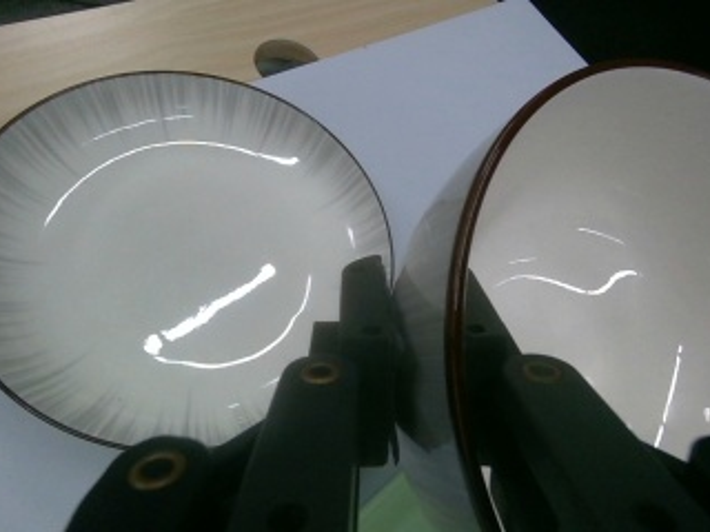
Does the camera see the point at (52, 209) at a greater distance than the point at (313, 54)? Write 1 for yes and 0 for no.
0
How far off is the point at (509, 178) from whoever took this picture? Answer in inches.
~4.3 inches
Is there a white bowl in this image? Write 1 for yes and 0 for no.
1
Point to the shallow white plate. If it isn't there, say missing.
(151, 242)
